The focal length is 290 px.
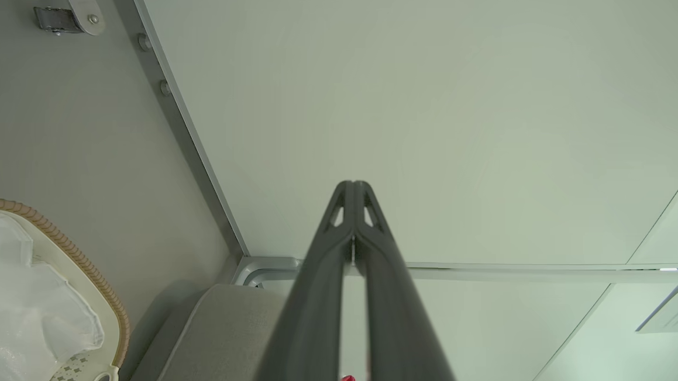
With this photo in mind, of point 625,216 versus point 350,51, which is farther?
point 625,216

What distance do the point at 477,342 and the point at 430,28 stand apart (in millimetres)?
1104

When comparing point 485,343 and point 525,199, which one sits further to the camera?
point 485,343

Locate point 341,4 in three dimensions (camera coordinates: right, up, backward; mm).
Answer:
(5, 317, -461)

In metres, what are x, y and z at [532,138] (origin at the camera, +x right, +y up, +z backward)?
(0.393, 0.105, -0.552)

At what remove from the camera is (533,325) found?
97.2 centimetres

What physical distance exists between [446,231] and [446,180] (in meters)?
0.168

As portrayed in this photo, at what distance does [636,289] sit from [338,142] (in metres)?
1.012

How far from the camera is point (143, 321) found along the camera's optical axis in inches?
23.62

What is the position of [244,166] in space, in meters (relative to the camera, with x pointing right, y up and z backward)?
(-0.230, 0.059, -0.696)

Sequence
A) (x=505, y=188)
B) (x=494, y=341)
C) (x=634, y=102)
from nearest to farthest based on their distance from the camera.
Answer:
1. (x=634, y=102)
2. (x=505, y=188)
3. (x=494, y=341)

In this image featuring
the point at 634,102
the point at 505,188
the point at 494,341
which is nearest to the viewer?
the point at 634,102

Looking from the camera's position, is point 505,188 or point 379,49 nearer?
point 379,49

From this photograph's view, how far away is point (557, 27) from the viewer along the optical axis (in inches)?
16.80

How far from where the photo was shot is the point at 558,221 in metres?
0.670

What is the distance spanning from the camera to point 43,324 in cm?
33.1

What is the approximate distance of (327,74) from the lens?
1.759 feet

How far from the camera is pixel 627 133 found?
1.676ft

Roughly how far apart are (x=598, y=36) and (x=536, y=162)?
25.2 centimetres

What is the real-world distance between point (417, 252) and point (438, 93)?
0.461 meters

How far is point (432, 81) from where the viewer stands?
0.518 m

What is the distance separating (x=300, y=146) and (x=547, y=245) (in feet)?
2.249

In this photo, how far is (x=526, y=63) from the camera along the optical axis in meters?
0.469
